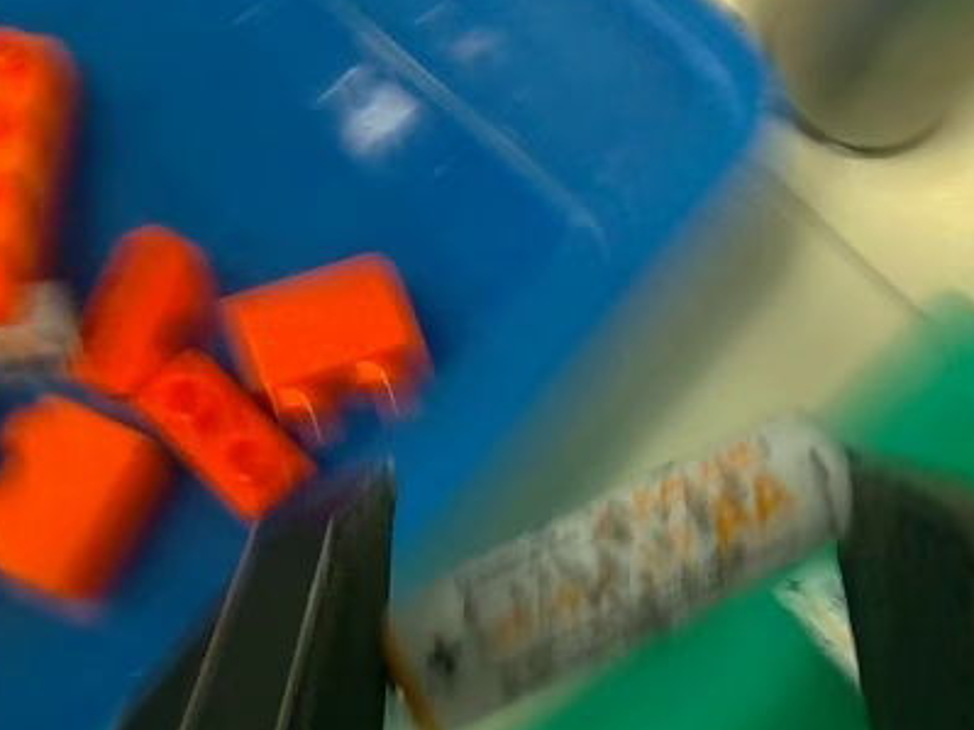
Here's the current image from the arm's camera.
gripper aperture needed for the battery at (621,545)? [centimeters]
It measures about 1.4 cm.
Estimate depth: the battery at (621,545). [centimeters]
Somewhere near 9.2 cm.
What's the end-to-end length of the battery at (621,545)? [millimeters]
48 mm.
